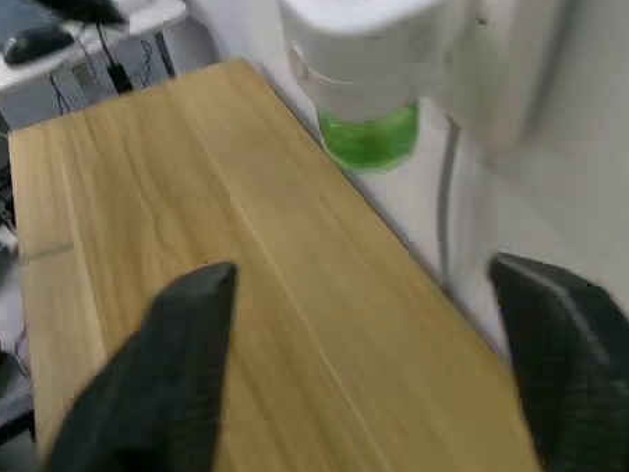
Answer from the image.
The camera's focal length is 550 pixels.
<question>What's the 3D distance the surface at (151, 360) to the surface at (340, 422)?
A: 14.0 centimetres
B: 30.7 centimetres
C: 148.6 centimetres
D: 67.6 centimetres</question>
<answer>B</answer>
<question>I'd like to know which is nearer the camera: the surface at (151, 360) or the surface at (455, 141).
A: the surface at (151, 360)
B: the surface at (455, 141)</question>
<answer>A</answer>
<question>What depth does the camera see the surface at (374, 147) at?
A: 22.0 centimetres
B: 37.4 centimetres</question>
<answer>A</answer>
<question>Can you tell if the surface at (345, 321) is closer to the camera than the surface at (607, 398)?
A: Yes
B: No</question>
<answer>B</answer>
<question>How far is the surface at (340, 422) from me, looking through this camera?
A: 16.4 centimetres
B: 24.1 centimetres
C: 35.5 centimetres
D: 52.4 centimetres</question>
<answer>C</answer>
